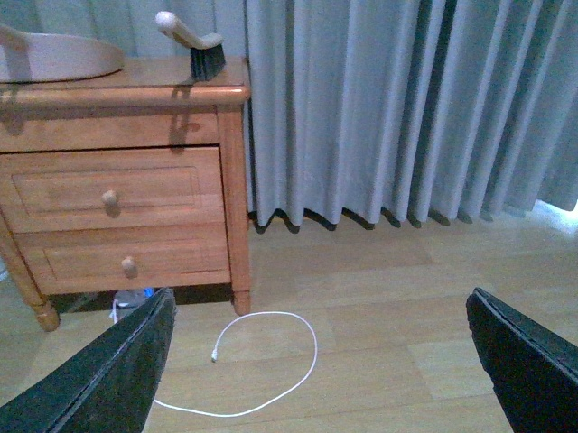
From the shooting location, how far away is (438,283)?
0.923m

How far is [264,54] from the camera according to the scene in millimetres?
821

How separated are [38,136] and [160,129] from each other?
0.184 meters

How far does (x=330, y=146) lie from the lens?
0.938 meters

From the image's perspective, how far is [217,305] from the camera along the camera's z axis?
858 mm

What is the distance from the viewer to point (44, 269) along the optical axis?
0.673 m

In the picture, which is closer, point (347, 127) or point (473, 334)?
point (473, 334)

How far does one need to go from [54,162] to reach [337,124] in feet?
2.016

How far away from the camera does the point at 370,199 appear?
1.004 metres

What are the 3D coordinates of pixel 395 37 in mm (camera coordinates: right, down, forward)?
(246, -428, 831)

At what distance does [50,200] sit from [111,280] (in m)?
0.190

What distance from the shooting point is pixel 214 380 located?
68.6cm

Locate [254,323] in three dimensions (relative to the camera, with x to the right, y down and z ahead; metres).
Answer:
(-0.079, 0.231, 0.809)

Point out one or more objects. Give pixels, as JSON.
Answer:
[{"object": "white cable", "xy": [315, 348]}, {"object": "brush", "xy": [197, 47]}]

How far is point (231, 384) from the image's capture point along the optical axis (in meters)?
0.676

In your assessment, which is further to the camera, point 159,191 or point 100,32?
point 100,32

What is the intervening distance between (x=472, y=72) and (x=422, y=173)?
274 mm
